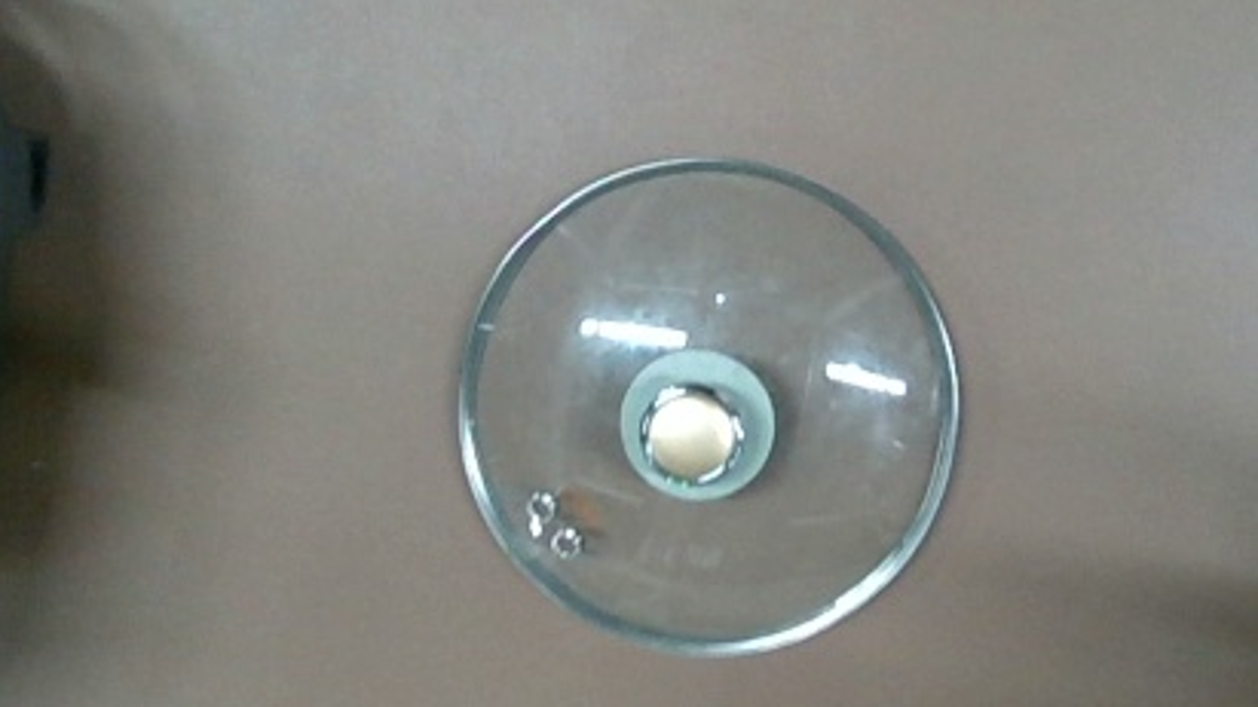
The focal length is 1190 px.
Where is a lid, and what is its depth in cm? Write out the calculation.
Pixel: (711, 381)
Edges: (460, 407), (956, 407)
Apparent span = 956 - 460 = 496 px
Physical span ≈ 24.1 cm
Depth = focal length · physical span / apparent span = 1190 · 24.1 / 496 = 57.8 cm
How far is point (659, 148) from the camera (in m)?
0.563
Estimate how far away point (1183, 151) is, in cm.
54.6
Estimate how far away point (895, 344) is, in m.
0.566
